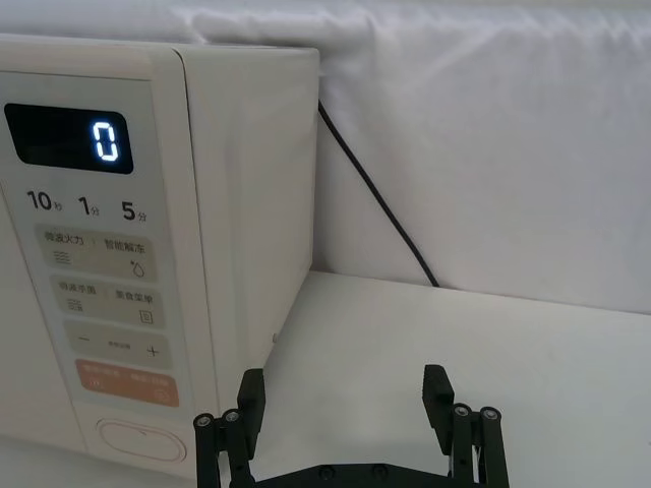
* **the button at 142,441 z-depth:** 23.2 centimeters
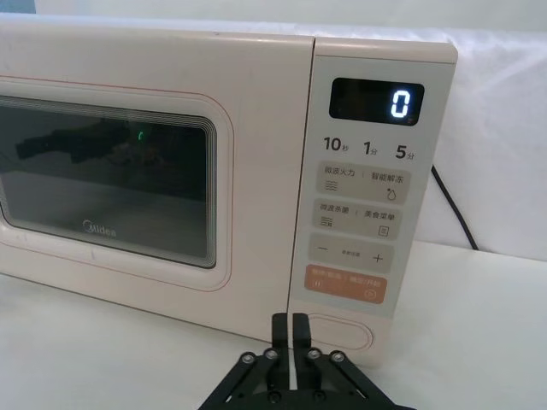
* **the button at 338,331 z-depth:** 26.2 centimeters
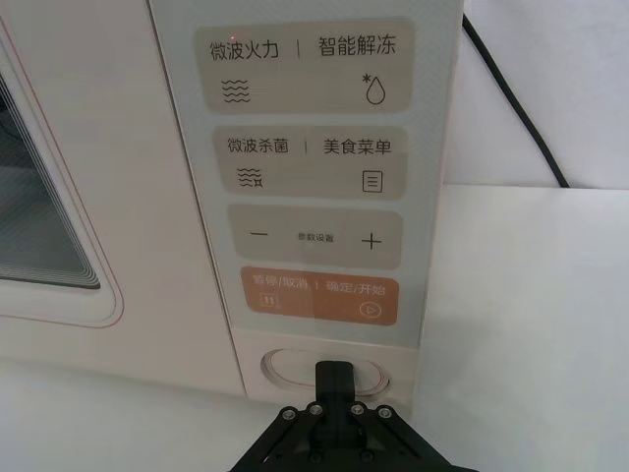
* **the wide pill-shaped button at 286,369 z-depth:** 17.2 centimeters
